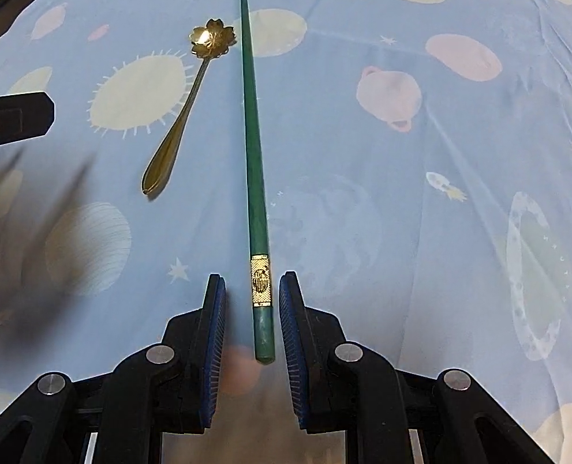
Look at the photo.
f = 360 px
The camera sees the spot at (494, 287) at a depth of 127 mm.
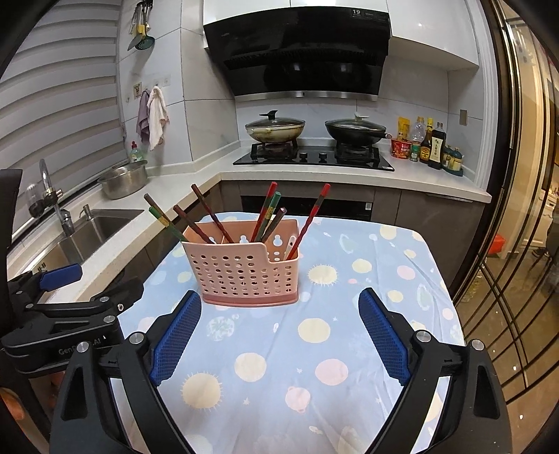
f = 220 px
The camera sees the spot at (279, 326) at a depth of 343 mm.
